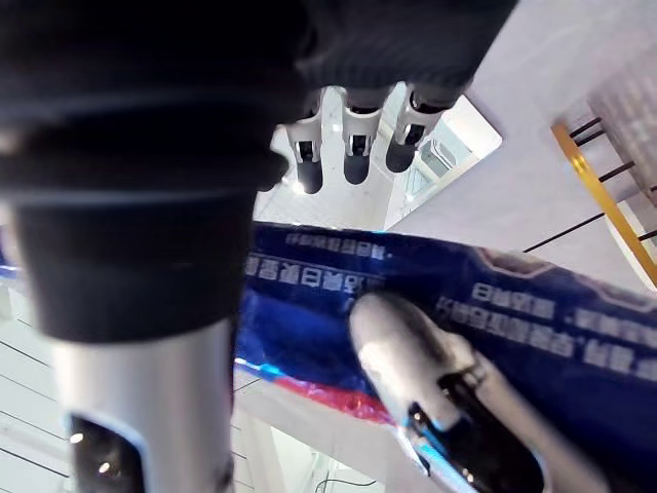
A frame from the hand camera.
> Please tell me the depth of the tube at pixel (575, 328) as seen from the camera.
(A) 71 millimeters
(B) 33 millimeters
(A) 71 millimeters
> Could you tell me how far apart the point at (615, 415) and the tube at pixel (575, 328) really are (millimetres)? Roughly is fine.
19 millimeters.
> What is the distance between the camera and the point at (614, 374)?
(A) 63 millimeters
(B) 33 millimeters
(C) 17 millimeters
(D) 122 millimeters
(A) 63 millimeters
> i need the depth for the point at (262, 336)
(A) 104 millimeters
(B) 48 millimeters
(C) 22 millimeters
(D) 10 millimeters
(A) 104 millimeters
